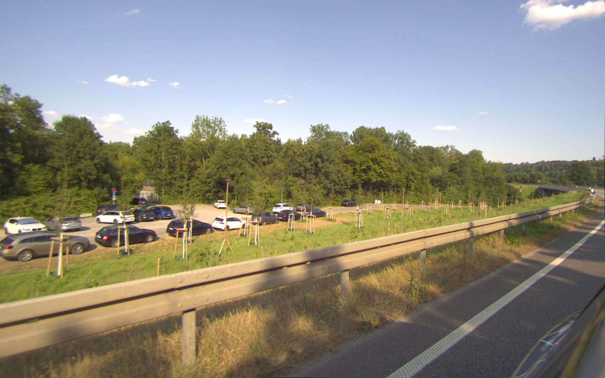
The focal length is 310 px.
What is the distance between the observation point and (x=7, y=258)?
18.3 m

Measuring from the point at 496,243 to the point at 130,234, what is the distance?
24.6 meters

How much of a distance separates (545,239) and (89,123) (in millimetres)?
59774

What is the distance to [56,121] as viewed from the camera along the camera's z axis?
41814mm

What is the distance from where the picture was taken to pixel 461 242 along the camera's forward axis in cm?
788

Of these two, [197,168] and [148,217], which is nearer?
[148,217]

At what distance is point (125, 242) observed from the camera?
21345mm

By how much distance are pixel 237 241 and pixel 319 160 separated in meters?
38.8

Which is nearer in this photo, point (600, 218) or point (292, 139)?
point (600, 218)

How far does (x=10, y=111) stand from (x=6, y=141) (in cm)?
338

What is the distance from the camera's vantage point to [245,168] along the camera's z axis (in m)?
57.6

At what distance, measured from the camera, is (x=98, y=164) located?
43.2 m

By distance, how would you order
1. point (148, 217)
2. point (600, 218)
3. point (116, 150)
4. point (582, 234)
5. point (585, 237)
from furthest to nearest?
point (116, 150) → point (148, 217) → point (600, 218) → point (582, 234) → point (585, 237)

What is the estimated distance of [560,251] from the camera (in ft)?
23.4

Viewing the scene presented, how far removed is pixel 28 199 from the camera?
117 ft

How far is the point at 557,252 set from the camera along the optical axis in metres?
7.10

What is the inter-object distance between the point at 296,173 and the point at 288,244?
136 feet

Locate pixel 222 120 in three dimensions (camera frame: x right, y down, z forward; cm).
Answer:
(-1632, -1351, 6746)

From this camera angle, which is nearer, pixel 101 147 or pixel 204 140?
pixel 101 147

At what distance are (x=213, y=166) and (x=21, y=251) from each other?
3866 centimetres

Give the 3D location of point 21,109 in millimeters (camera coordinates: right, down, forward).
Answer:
(-32863, -8687, 37088)

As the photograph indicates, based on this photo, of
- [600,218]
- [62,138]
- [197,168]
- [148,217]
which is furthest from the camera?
[197,168]

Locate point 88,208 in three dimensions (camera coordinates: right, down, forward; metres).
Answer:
(-27.83, 2.94, 41.37)
